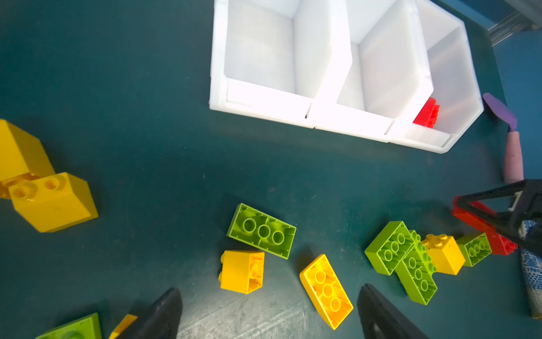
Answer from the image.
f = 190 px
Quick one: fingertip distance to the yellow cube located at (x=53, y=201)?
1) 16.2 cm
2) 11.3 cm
1)
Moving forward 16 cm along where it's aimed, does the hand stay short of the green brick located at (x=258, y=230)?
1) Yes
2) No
2)
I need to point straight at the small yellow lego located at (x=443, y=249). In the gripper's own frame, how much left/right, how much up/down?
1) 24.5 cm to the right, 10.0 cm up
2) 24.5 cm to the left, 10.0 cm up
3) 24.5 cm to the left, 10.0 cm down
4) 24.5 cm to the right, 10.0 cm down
4)
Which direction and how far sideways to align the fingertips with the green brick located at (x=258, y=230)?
0.6 cm to the left
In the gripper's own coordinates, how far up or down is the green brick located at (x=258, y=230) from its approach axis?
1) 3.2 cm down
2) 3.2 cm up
1)
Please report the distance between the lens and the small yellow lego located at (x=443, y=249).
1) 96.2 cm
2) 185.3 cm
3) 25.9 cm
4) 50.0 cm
3)
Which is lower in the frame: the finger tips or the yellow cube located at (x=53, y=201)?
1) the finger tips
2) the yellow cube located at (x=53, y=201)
1)
